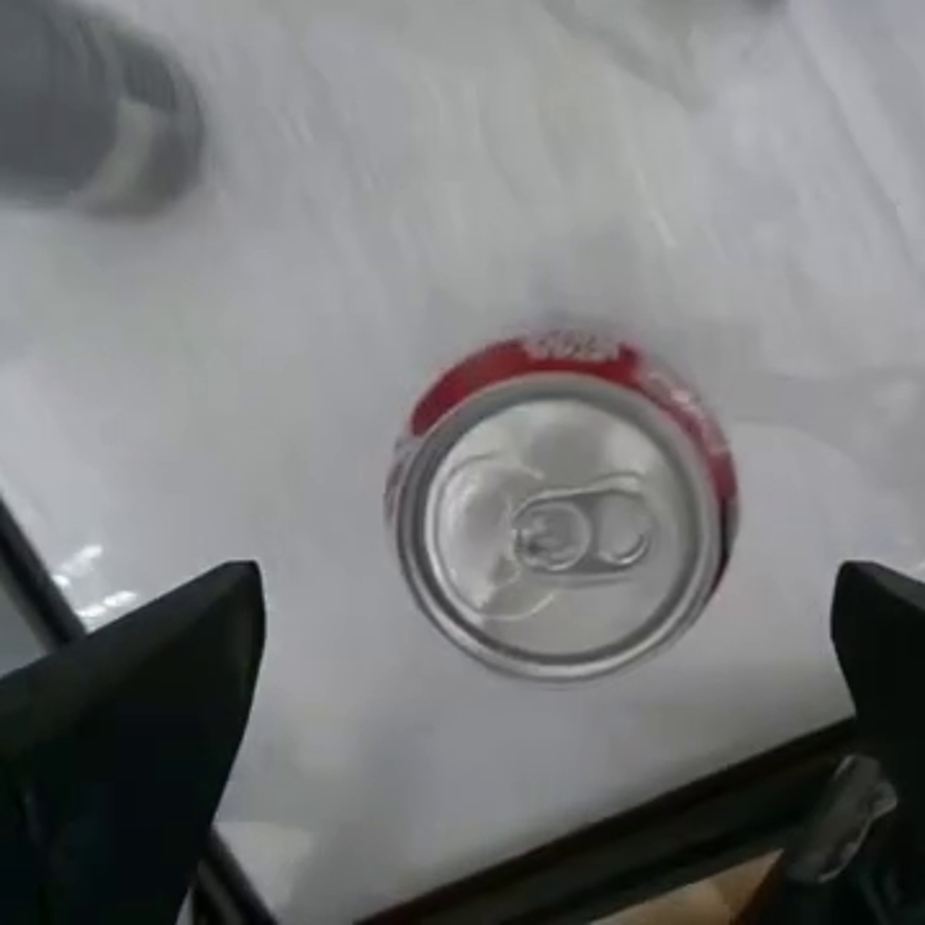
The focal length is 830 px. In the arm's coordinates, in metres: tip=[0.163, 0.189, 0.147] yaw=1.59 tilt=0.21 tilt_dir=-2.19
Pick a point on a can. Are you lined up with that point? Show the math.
Can: pixel (558, 535)
Going straight down, the gripper lands at: (570, 532)
Offset right in the picture ≈ -0.002 m
Offset up in the picture ≈ -0.001 m
Picture right, in the arm's axes = (cos(yaw), sin(yaw)) = (cos(1.59), sin(1.59)) = (-0.019, 1.000)
Picture up, in the arm's axes = (-sin(yaw), cos(yaw)) = (-1.000, -0.019)
Move = offset right × picture right + offset up × picture up = -0.002 × (-0.019, 1.000) + (-0.001) × (-1.000, -0.019) = (0.001, -0.002) m
Goal = tip + move = (0.163, 0.189) + (0.001, -0.002) = (0.164, 0.187) m
Distance to move = √(0.001² + (-0.002)²) = 0.002 m
Lined up (within 0.02 m)? 0.002 < 0.02, so yes
